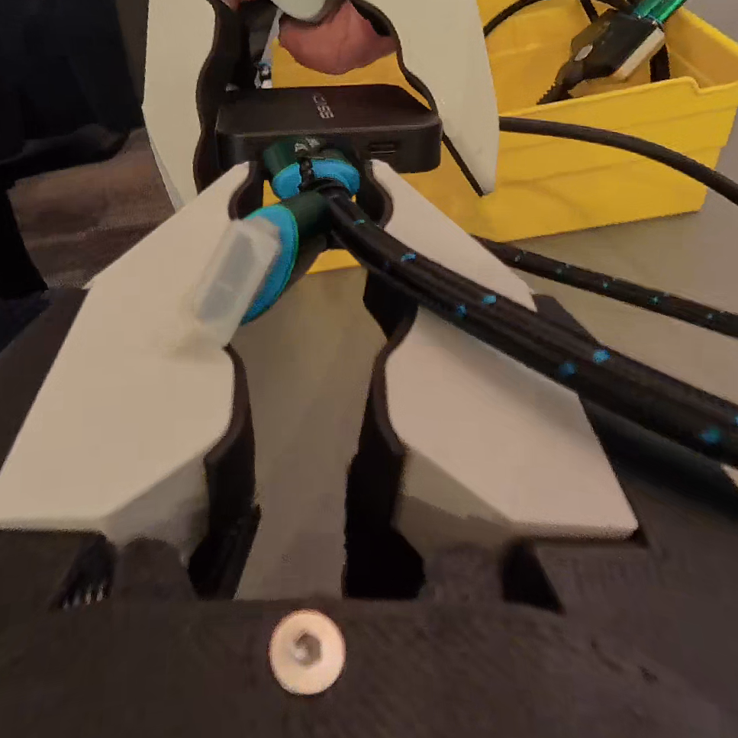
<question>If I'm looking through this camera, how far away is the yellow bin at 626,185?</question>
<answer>Maybe 37.6 centimetres.</answer>
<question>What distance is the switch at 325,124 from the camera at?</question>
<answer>The depth is 15.0 centimetres.</answer>
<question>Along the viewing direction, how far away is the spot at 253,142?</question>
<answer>The spot at 253,142 sits about 14.7 centimetres away.</answer>
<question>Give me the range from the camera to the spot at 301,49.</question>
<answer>Somewhere near 21.2 centimetres.</answer>
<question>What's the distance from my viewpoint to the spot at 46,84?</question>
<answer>It's 33.6 centimetres away.</answer>
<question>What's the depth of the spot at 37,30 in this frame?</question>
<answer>Close to 30.5 centimetres.</answer>
